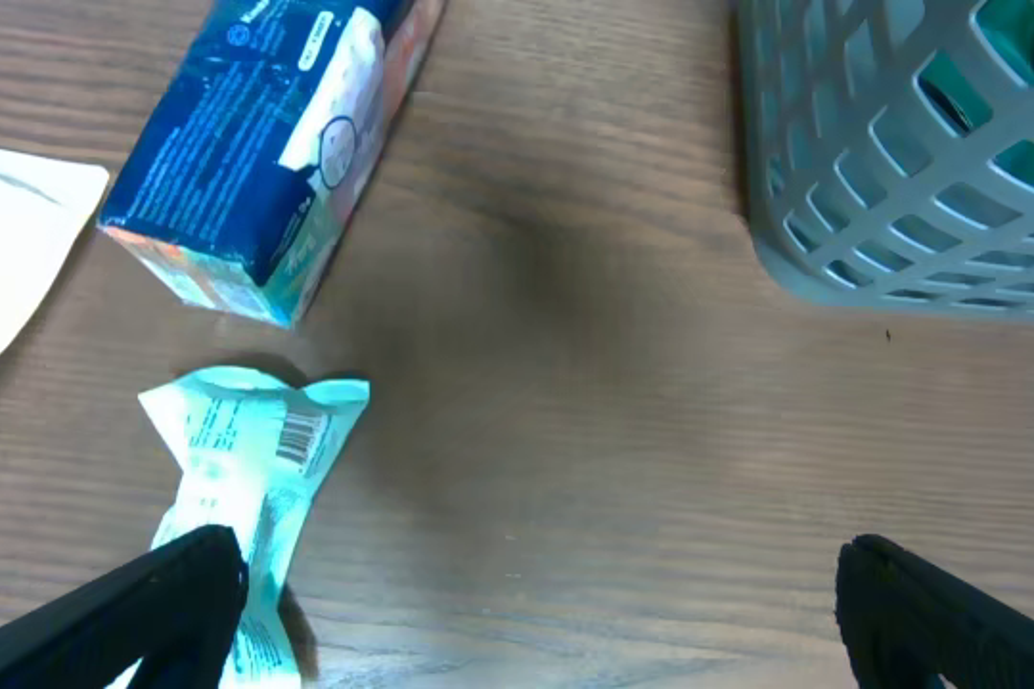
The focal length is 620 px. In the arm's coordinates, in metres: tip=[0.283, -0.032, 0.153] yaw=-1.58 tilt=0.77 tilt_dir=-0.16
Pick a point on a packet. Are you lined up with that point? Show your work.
Packet: at (10, 201)
Going straight down, the gripper lands at: (477, 547)
Gap right in the image ≈ -0.195 m
Gap up in the image ≈ 0.132 m
Image right, in the arm's axes = (cos(yaw), sin(yaw)) = (cos(-1.58), sin(-1.58)) = (-0.009, -1.000)
Image up, in the arm's axes = (-sin(yaw), cos(yaw)) = (1.000, -0.009)
Move = gap right * image right + gap up * image up = -0.195 * (-0.009, -1.000) + 0.132 * (1.000, -0.009) = (0.134, 0.194) m
Target = tip + move = (0.283, -0.032) + (0.134, 0.194) = (0.417, 0.162) m
Distance to move = sqrt(0.134^2 + 0.194^2) = 0.236 m
Lined up (within 0.02 m)? 0.236 >= 0.02, so no
